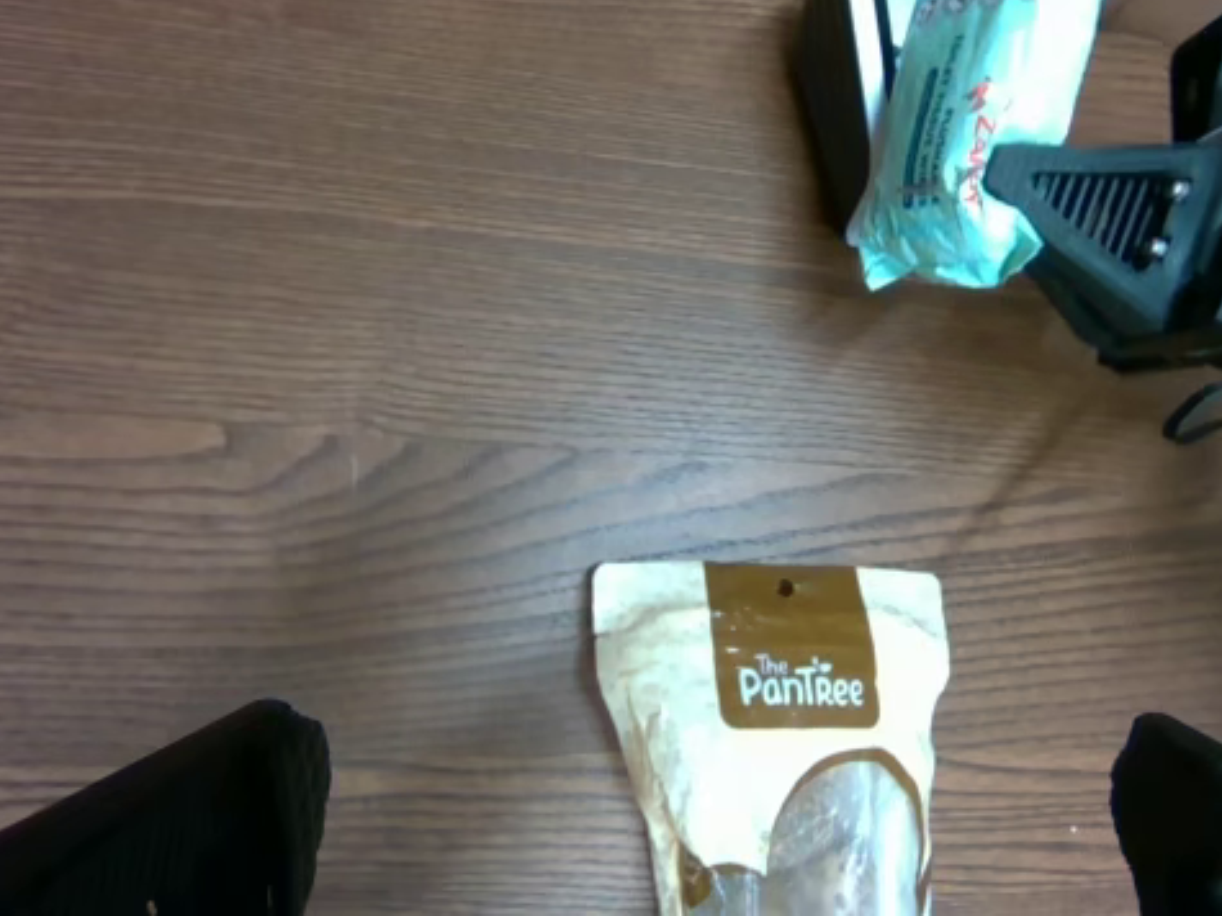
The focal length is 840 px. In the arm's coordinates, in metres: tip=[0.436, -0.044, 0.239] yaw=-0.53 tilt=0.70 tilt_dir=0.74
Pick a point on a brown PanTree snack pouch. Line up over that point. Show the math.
Brown PanTree snack pouch: at (770, 662)
Where the gripper would land: (558, 664)
Error right in the picture ≈ 0.077 m
Error up in the picture ≈ 0.002 m
Picture right, in the arm's axes = (cos(yaw), sin(yaw)) = (cos(-0.53), sin(-0.53)) = (0.863, -0.506)
Picture up, in the arm's axes = (-sin(yaw), cos(yaw)) = (0.506, 0.863)
Move = error right × picture right + error up × picture up = 0.077 × (0.863, -0.506) + 0.002 × (0.506, 0.863) = (0.067, -0.037) m
Target = tip + move = (0.436, -0.044) + (0.067, -0.037) = (0.503, -0.081) m
Length of the move = √(0.067² + (-0.037)²) = 0.077 m
Lined up to begin with (within 0.02 m)? 0.077 ≥ 0.02, so no
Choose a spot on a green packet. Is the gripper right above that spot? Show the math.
Green packet: at (999, 45)
Where the gripper would land: (558, 664)
Error right in the picture ≈ 0.122 m
Error up in the picture ≈ 0.200 m
Picture right, in the arm's axes = (cos(yaw), sin(yaw)) = (cos(-0.53), sin(-0.53)) = (0.863, -0.506)
Picture up, in the arm's axes = (-sin(yaw), cos(yaw)) = (0.506, 0.863)
Move = error right × picture right + error up × picture up = 0.122 × (0.863, -0.506) + 0.200 × (0.506, 0.863) = (0.206, 0.111) m
Target = tip + move = (0.436, -0.044) + (0.206, 0.111) = (0.642, 0.067) m
Length of the move = √(0.206² + 0.111²) = 0.234 m
Lined up (within 0.02 m)? 0.234 ≥ 0.02, so no
